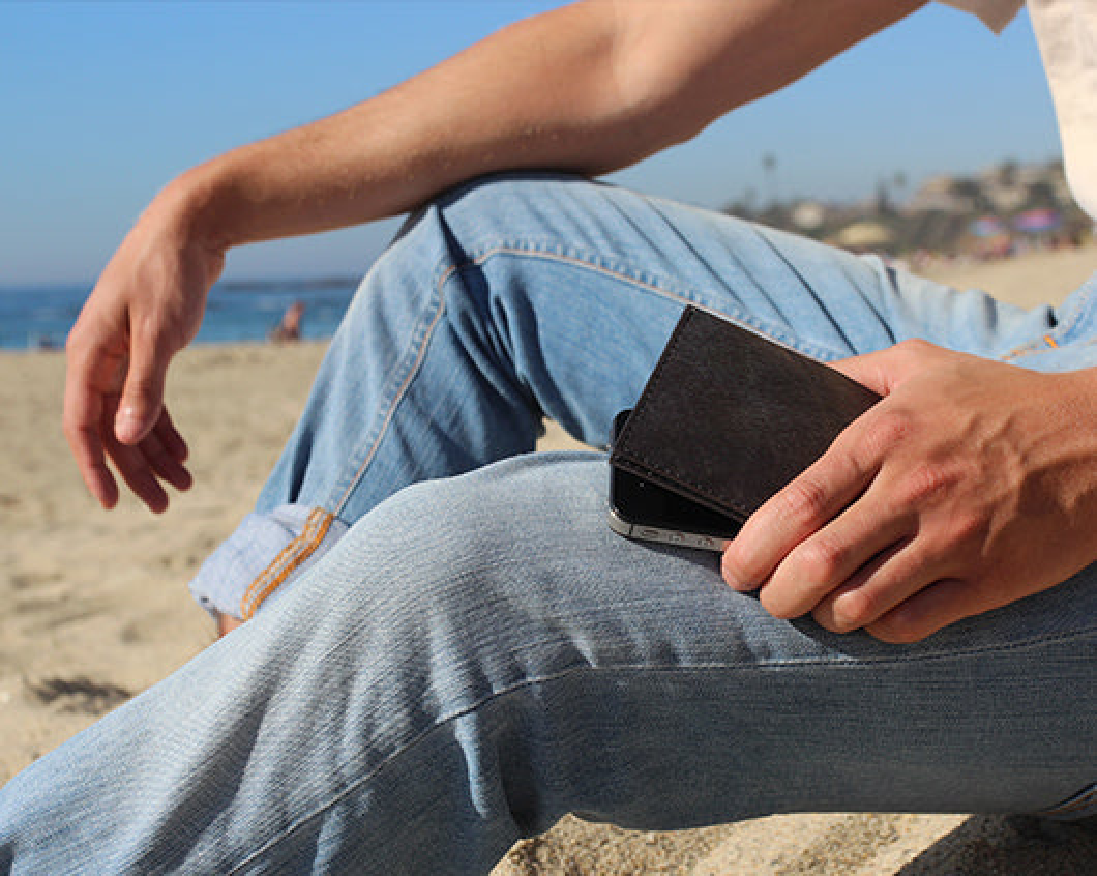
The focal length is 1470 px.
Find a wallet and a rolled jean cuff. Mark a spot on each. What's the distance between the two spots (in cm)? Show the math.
Wallet: pixel (733, 415), depth: about 61.3 cm
Rolled jean cuff: pixel (263, 558), depth: about 76.0 cm
Difference in the image plane: about 23.5 cm
Depth difference = 76.0 - 61.3 = 14.7 cm
Straight-line distance = sqrt(difference in the image plane^2 + depth difference^2) = sqrt(23.5^2 + 14.7^2) = 27.7 cm
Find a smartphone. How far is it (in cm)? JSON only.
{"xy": [661, 510], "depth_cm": 59.7}
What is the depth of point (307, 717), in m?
0.56
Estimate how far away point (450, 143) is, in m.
0.88
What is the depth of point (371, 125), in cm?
89.5
